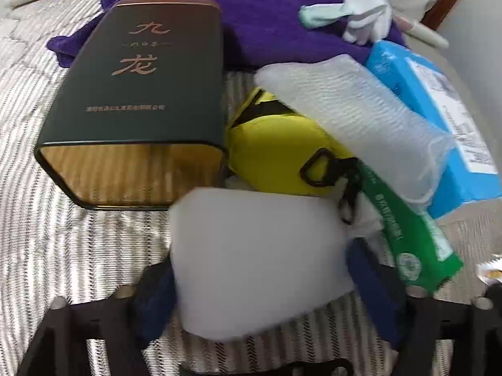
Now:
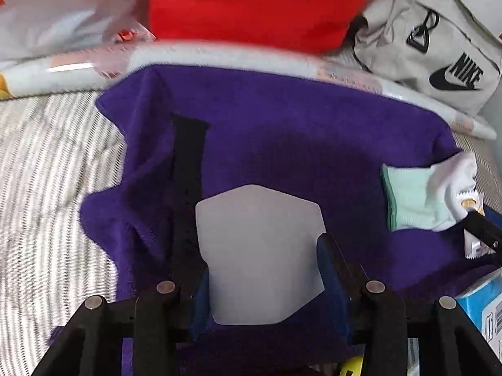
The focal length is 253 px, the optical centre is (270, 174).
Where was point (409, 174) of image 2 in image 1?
[323, 6]
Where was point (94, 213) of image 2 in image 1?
out of view
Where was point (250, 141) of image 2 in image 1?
out of view
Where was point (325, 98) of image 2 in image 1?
out of view
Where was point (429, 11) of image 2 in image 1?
out of view
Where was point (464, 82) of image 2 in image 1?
out of view
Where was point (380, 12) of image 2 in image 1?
out of view
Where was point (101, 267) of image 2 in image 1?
hidden
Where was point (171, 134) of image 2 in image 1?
out of view
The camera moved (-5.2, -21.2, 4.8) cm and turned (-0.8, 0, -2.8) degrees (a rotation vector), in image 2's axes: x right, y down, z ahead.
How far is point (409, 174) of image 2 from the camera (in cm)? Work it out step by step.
In image 1: (323, 6)
Lens distortion: too large to triangulate
Estimated depth ≈ 21.0 cm
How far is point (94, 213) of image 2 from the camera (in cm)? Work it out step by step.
In image 1: out of view, so can't triangulate
Estimated depth ≈ 11.0 cm
